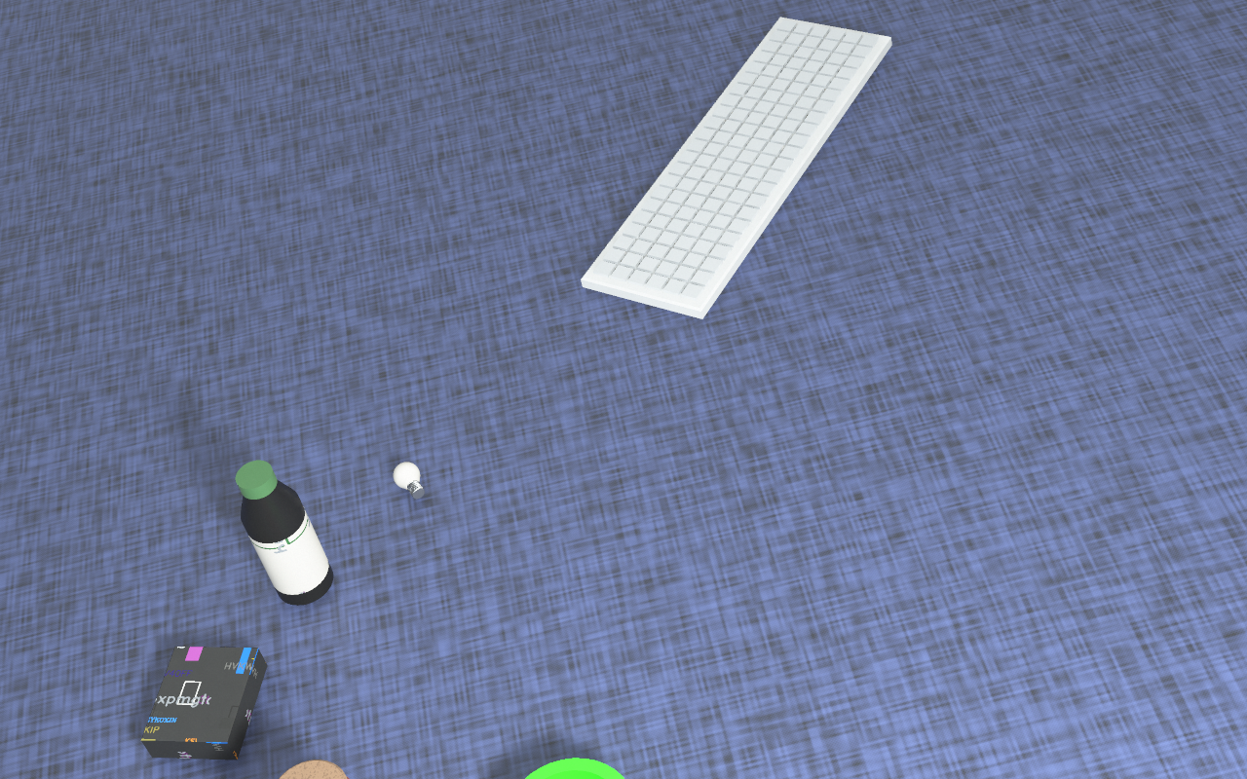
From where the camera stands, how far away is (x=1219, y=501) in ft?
4.713

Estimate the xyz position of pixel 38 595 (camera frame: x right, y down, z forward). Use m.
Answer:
(-0.508, 0.179, 1.578)

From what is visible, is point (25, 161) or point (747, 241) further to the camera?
point (25, 161)

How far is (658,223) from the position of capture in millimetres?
1754

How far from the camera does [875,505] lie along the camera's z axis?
58.73 inches

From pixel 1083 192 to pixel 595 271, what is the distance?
18.31 inches

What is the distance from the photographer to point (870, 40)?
189.7 centimetres

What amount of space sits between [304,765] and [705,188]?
74.0 centimetres

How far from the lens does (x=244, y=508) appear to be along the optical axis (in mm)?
1453

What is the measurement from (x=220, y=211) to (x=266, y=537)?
56.3 cm

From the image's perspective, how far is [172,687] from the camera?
1449 millimetres

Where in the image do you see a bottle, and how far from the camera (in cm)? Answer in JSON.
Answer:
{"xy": [283, 536], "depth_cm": 145.9}

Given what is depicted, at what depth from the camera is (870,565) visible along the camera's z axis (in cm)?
145.1

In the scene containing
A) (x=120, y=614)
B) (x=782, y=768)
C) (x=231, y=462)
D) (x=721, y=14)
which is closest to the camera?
(x=782, y=768)

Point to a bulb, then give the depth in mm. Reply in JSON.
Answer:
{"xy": [408, 479], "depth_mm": 1574}

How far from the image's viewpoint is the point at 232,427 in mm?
1681

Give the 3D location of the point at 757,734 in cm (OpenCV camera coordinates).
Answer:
(10.0, 25.8, 136.0)

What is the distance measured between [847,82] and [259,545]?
0.785 m

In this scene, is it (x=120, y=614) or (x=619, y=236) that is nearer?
(x=120, y=614)
